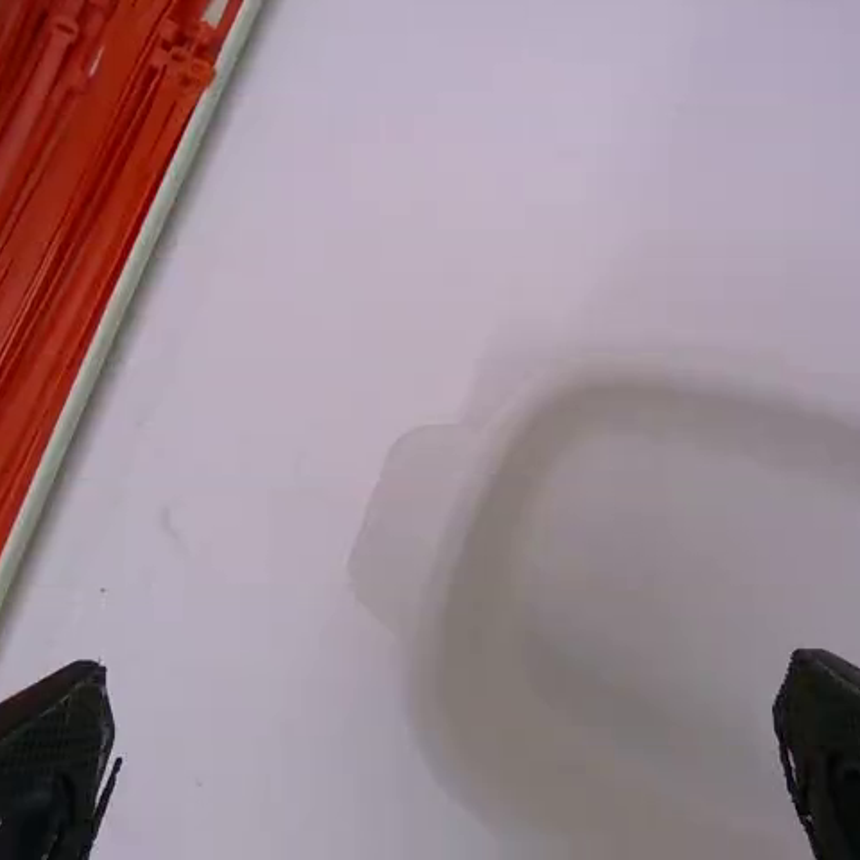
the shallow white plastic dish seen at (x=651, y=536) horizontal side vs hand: right
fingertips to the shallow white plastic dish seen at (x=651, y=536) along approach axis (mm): 124
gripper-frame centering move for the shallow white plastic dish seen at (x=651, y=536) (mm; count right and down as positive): (66, 57)
